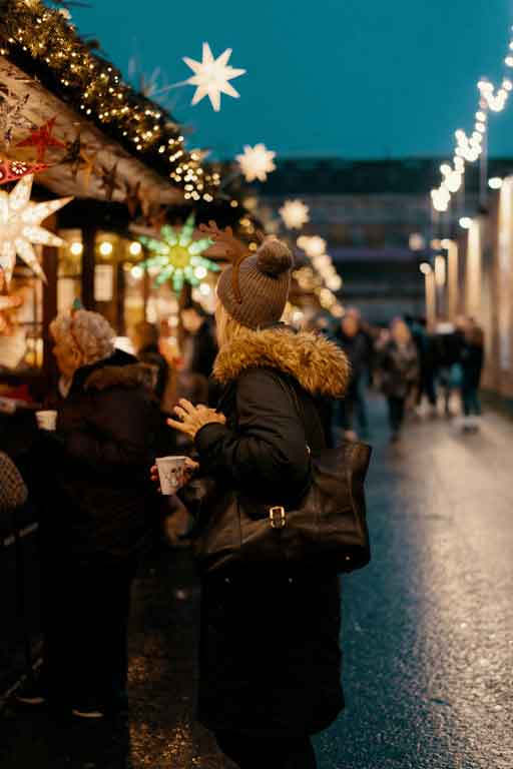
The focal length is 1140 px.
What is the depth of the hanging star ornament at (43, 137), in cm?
550.8
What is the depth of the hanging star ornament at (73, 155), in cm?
664.5
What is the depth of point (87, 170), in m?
6.820
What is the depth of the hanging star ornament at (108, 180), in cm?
738.3
